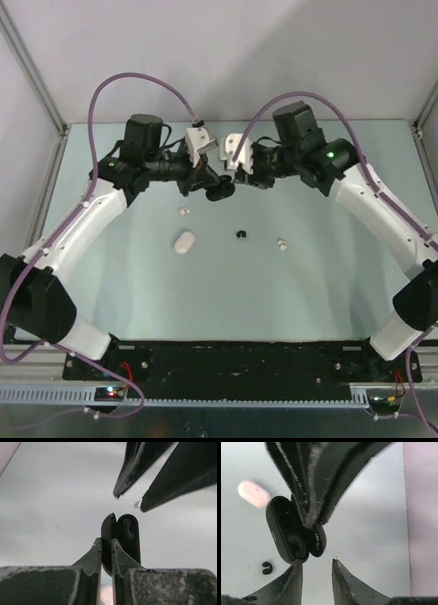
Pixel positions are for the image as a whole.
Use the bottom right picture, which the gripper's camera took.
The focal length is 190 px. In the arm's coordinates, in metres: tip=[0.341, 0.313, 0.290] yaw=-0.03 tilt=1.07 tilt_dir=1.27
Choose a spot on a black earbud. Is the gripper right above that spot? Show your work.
Black earbud: pixel (296, 546)
Going straight down, the gripper lands at: (260, 564)
Offset right in the picture ≈ -0.007 m (measured parallel to the ground, though from here the point appears right of the landing spot)
Offset up in the picture ≈ 0.016 m
Picture right, in the arm's axes = (cos(yaw), sin(yaw)) = (cos(-0.03), sin(-0.03)) = (1.000, -0.030)
Picture up, in the arm's axes = (-sin(yaw), cos(yaw)) = (0.030, 1.000)
Move = offset right * picture right + offset up * picture up = -0.007 * (1.000, -0.030) + 0.016 * (0.030, 1.000) = (-0.007, 0.016) m
Goal = tip + move = (0.341, 0.313) + (-0.007, 0.016) = (0.334, 0.329) m
Distance to move = sqrt((-0.007)^2 + 0.016^2) = 0.017 m
Lined up (within 0.02 m)? 0.017 < 0.02, so yes
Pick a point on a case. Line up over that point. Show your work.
Case: pixel (281, 525)
Going straight down, the gripper lands at: (260, 564)
Offset right in the picture ≈ -0.022 m (measured parallel to the ground, though from here the point appears right of the landing spot)
Offset up in the picture ≈ 0.034 m
Picture right, in the arm's axes = (cos(yaw), sin(yaw)) = (cos(-0.03), sin(-0.03)) = (1.000, -0.030)
Picture up, in the arm's axes = (-sin(yaw), cos(yaw)) = (0.030, 1.000)
Move = offset right * picture right + offset up * picture up = -0.022 * (1.000, -0.030) + 0.034 * (0.030, 1.000) = (-0.021, 0.035) m
Goal = tip + move = (0.341, 0.313) + (-0.021, 0.035) = (0.320, 0.348) m
Distance to move = sqrt((-0.021)^2 + 0.035^2) = 0.041 m
Lined up already (within 0.02 m)? 0.041 >= 0.02, so no
